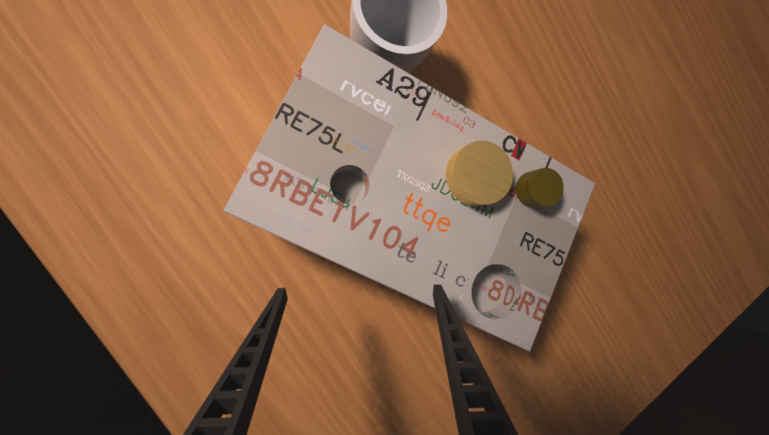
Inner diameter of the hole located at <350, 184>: 1.8 centimeters
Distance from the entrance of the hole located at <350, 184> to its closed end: 1.4 centimeters
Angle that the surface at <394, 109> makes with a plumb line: 90°
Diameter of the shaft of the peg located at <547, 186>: 1.9 centimeters
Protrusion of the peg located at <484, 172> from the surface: 1.0 centimeters
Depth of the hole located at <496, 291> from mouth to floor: 1.4 centimeters
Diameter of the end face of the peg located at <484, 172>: 3.0 centimeters
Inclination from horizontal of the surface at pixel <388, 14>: 80°
